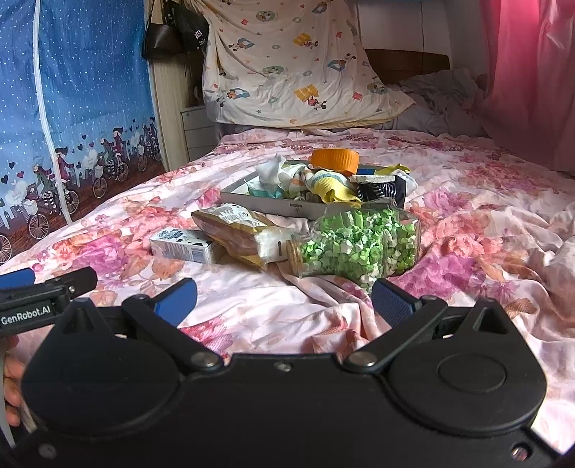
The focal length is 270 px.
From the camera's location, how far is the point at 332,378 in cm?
5.5

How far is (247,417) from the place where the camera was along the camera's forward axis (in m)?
0.043

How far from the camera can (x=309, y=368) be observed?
0.059 m

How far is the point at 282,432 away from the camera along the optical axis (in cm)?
4.0

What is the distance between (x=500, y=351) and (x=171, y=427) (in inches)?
3.21

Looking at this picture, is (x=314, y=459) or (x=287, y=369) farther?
(x=287, y=369)

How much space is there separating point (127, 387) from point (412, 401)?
61 millimetres

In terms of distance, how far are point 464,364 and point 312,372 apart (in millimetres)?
39

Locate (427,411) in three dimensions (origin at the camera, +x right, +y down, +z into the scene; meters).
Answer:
(0.027, 0.035, 0.041)

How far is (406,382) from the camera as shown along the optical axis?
50 millimetres

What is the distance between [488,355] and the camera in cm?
5.2

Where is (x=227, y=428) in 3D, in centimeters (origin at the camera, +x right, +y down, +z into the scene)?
(-1.2, 3.6, 4.0)

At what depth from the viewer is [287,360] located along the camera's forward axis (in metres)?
0.061

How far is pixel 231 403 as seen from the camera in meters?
0.046

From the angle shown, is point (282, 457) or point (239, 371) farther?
point (239, 371)
